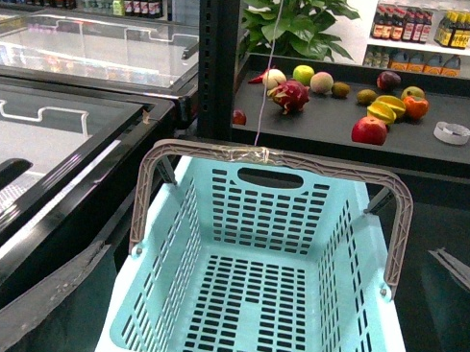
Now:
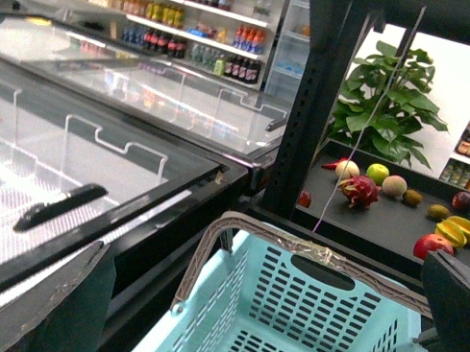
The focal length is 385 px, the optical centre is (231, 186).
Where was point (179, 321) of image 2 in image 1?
[142, 262]
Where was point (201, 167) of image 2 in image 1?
[124, 112]
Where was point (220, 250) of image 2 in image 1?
[164, 184]
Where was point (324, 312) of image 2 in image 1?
[282, 214]
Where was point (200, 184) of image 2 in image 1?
[128, 130]
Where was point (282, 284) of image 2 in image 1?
[236, 201]
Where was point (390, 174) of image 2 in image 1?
[315, 72]
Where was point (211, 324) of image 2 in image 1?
[179, 258]
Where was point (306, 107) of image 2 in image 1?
[213, 21]
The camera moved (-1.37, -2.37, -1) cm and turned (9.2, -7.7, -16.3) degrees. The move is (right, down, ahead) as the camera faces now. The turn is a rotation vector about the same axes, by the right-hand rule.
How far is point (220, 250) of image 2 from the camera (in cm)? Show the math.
In image 1: (164, 184)
Lens distortion: small
With the camera's turn undone = (164, 184) rotated by (-9.2, 7.7, 16.3) degrees = (210, 234)
Parallax in y = 234 - 250 = -16 px
Pixels from centre = 234 - 186 = 48 px
Depth = (focal length * move down - pixels from centre * move ahead) / parallax = (385 * (-2.37) - 48 * (-1)) / (-16) = (-912.45 - (-48)) / (-16) = -864.45 / (-16) = 54.0 cm
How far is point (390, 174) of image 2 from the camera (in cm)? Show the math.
In image 1: (315, 72)
Lens distortion: small
With the camera's turn undone = (315, 72) rotated by (-9.2, 7.7, 16.3) degrees = (388, 168)
Parallax in y = 168 - 174 = -6 px, too small to triangulate
Depth by eye: about 158.2 cm
